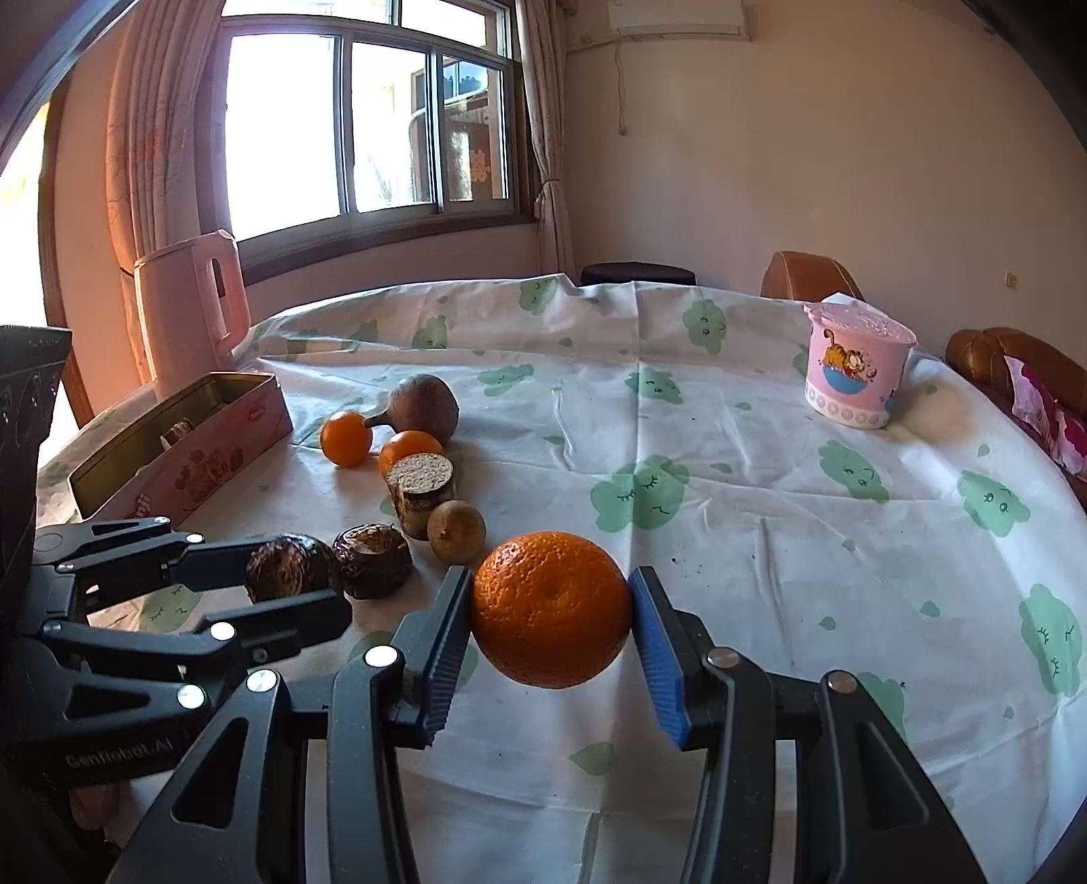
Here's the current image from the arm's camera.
Q1. Quick one: is the large orange at [552, 609] under 3 inches wide?
A1. yes

